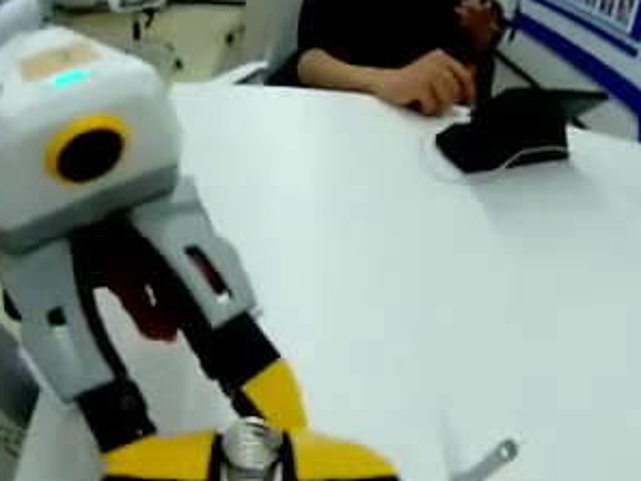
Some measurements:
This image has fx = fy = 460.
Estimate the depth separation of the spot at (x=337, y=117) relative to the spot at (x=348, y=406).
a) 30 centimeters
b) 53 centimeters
a)
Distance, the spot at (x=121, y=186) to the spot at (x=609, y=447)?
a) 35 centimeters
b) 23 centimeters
a)
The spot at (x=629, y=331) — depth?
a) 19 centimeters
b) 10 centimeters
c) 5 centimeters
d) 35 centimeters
d)
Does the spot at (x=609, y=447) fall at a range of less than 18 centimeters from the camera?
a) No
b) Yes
a)
